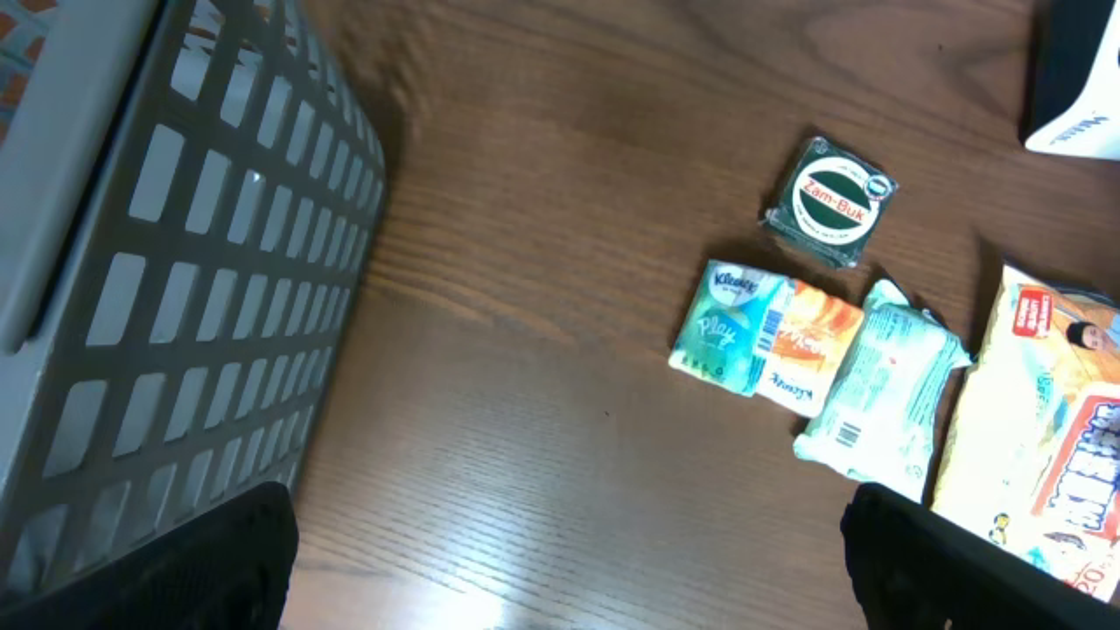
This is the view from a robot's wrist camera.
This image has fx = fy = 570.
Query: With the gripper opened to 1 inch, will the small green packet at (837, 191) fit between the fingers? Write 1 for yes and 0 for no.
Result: 0
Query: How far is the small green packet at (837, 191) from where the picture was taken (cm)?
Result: 35.8
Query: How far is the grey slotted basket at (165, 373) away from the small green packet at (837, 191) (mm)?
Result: 363
